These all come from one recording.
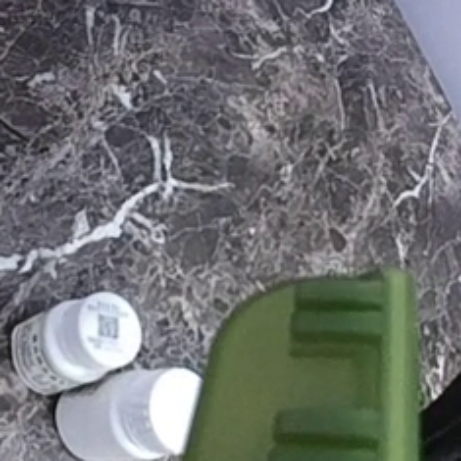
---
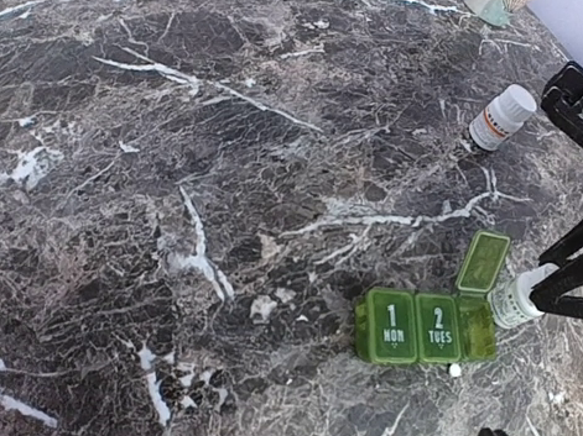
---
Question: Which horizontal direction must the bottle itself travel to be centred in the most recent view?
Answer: left

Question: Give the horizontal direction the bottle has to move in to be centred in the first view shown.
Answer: right

